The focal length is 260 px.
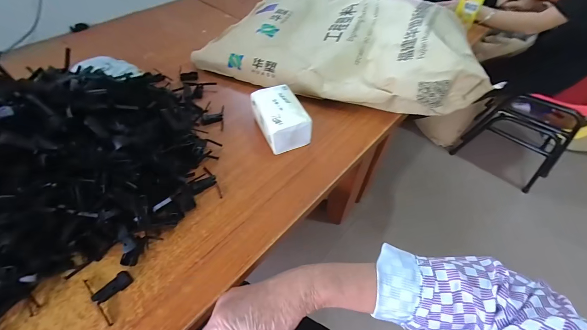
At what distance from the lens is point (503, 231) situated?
1234mm

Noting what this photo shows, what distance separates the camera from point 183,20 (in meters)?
0.89

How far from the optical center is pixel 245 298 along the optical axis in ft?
0.82

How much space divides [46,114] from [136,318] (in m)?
0.32

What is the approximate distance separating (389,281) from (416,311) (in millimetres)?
37

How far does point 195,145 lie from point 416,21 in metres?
0.58

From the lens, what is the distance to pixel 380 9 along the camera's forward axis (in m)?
0.73

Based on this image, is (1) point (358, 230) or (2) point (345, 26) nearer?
(2) point (345, 26)

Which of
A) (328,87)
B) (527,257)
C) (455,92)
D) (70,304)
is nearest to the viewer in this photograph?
(70,304)

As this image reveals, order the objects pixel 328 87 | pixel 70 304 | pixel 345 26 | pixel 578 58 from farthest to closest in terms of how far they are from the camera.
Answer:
pixel 578 58, pixel 345 26, pixel 328 87, pixel 70 304

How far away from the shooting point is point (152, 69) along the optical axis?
0.70 metres

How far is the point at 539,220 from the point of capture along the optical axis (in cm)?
114.6

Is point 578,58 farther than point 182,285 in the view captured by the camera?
Yes

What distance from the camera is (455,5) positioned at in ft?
2.91

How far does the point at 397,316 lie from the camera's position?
25.9cm

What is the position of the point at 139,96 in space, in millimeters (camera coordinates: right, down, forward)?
(-326, -144, 544)

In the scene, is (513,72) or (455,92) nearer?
(455,92)

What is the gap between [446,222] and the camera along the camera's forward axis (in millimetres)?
1370

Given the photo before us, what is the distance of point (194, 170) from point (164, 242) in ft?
0.47

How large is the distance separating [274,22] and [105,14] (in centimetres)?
92.3

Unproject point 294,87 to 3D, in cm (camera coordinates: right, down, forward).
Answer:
(0.3, -19.0, 62.8)

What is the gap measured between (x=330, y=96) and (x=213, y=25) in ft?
1.83

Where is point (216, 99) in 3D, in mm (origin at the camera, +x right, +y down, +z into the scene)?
(-192, -164, 638)
